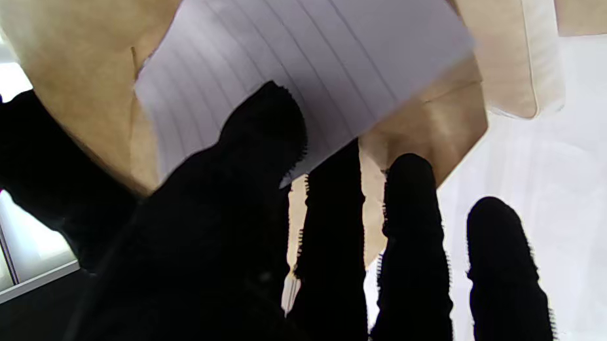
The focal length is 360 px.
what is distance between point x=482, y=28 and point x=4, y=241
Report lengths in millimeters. 3311 mm.
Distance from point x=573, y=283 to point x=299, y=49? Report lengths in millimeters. 451 mm.
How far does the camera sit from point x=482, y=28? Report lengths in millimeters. 425 mm.
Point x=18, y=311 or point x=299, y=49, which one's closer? Point x=299, y=49.
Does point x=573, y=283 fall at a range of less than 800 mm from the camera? Yes.
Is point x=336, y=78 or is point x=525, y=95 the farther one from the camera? Point x=525, y=95.
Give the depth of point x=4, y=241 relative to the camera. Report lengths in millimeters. 2700 mm.
